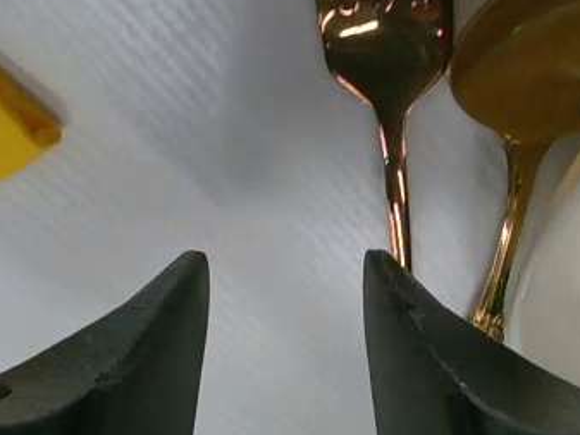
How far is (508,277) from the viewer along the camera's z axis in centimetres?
16.6

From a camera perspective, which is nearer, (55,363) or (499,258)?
(55,363)

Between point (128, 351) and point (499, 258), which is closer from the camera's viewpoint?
point (128, 351)

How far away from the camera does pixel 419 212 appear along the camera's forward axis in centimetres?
15.2

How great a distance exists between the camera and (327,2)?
0.373 ft

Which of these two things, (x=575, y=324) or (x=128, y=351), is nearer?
(x=128, y=351)

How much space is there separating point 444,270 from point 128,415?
0.351 feet

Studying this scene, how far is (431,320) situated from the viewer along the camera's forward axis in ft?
0.34

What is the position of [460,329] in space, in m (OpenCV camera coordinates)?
(0.025, 0.016, 0.101)

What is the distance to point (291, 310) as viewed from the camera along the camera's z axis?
0.620 feet

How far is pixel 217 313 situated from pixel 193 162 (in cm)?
6.0

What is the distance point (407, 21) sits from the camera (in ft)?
0.37

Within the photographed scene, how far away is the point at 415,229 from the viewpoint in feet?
0.52

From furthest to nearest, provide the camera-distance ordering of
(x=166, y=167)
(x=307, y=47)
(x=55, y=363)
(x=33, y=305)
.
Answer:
(x=33, y=305)
(x=166, y=167)
(x=307, y=47)
(x=55, y=363)

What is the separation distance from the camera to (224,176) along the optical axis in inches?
5.92

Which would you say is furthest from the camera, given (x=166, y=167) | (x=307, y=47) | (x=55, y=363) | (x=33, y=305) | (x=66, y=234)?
(x=33, y=305)

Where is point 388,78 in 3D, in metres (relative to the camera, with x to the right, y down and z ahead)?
(0.018, -0.026, 0.123)

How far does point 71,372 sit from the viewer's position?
8.4 cm

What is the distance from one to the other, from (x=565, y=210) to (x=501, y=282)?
1.18 inches

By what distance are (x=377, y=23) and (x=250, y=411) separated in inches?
6.46

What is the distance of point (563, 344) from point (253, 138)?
108mm

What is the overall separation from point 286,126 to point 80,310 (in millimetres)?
100

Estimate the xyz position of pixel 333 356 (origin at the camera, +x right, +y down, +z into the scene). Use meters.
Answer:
(0.013, 0.042, 0.206)
